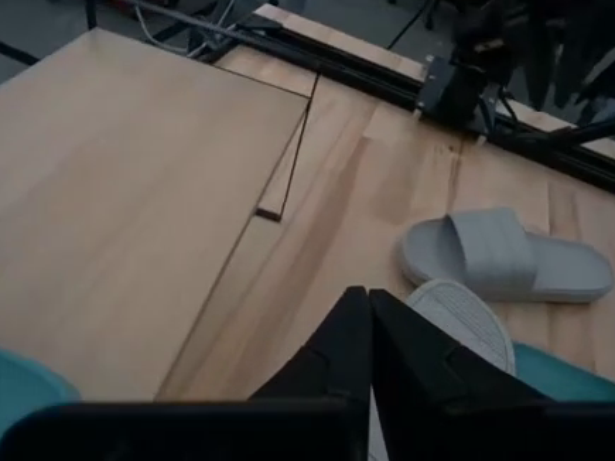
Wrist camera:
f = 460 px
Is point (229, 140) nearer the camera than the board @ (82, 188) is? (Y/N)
N.
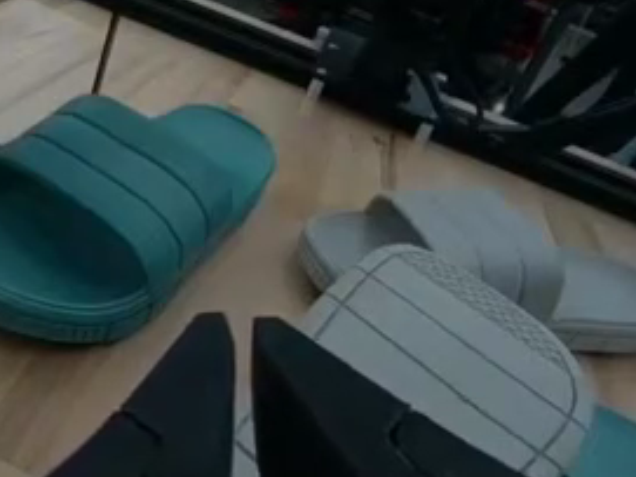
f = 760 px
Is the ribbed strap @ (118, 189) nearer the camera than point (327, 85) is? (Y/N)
Y.
